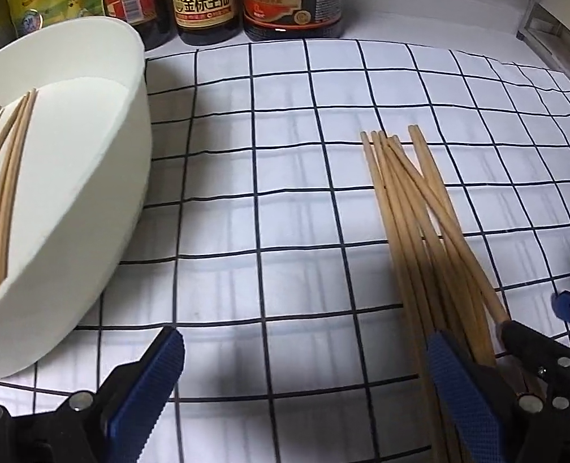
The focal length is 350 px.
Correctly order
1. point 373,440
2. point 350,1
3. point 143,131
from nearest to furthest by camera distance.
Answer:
point 373,440
point 143,131
point 350,1

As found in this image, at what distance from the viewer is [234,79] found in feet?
0.861

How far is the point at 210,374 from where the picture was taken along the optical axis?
158 millimetres

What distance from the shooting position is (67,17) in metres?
0.276

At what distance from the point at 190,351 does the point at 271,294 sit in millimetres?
52

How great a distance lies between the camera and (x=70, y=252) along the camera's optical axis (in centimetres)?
12.3

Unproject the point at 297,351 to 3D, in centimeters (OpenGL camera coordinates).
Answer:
(0.6, -5.9, -16.4)

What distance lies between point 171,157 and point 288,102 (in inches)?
3.85

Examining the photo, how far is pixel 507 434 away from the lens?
0.186 feet

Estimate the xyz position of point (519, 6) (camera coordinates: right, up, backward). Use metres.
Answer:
(0.325, 0.325, -0.329)

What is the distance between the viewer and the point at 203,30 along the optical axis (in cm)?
29.4

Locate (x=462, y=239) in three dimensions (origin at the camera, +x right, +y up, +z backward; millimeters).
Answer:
(107, -5, -191)

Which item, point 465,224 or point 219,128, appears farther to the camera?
point 219,128

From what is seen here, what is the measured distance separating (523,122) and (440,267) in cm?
18.4

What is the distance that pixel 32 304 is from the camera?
0.112 m

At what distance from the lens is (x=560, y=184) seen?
0.216 metres

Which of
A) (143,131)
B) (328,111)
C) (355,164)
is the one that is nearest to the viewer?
(143,131)

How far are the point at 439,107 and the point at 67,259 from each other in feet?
0.900

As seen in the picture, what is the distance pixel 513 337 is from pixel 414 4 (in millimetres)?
394

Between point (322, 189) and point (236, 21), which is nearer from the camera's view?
point (322, 189)

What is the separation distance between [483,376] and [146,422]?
0.305 ft

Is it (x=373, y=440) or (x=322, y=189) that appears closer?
(x=373, y=440)

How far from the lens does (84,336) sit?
0.545ft
